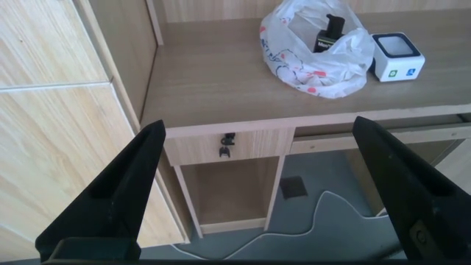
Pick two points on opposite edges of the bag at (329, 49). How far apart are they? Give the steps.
Real size ≈ 23.8 cm
Edges: (263, 49), (374, 49)
Size in pixels = 374 - 263 = 111 px
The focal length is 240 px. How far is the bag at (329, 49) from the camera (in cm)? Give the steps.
Distance from the camera = focal length * real size / size in pixels = 240 * 23.8 / 111 = 51.5 cm
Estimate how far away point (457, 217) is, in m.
0.069
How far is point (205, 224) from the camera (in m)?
0.946
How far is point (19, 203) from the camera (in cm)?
60.9
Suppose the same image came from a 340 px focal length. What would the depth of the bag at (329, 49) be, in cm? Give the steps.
Distance from the camera = focal length * real size / size in pixels = 340 * 23.8 / 111 = 72.9 cm
